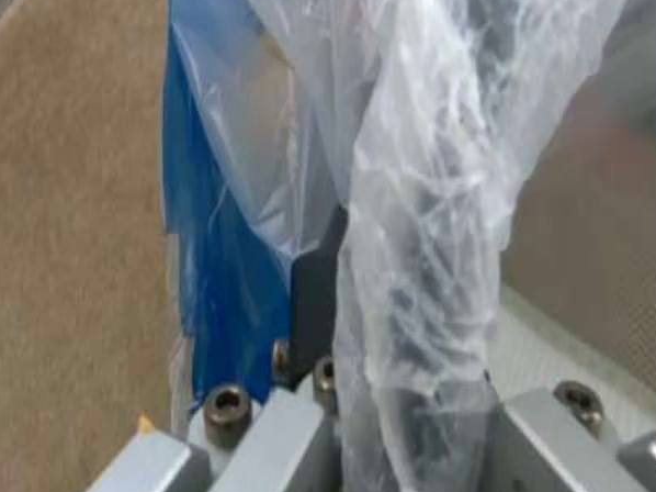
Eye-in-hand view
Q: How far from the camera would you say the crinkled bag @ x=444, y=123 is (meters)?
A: The depth is 0.088m.
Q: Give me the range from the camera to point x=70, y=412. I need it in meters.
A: Approximately 0.412m.
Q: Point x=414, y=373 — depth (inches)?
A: 3.5in or so.
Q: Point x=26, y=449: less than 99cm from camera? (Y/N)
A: Y
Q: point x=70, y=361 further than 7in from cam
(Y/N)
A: Y
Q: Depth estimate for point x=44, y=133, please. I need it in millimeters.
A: About 429mm from the camera.
